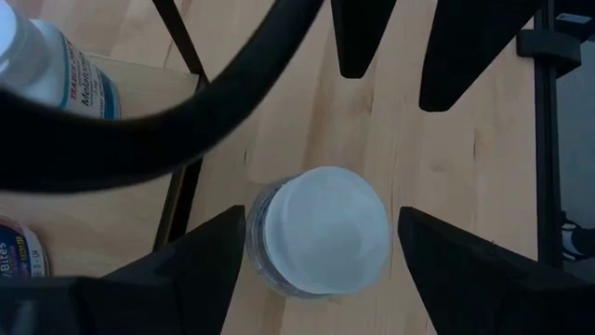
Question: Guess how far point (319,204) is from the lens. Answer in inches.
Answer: 4.7in from the camera.

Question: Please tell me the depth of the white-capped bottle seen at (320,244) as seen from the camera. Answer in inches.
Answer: I'd estimate 4.5in.

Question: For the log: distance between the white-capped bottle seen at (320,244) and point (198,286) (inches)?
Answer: It's about 2.2in.

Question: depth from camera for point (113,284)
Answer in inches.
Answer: I'd say 1.6in.

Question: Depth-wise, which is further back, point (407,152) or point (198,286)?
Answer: The farther one is point (407,152).

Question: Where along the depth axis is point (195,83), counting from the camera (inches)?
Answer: It's 8.2in away.

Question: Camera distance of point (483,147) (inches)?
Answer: 10.2in or so.

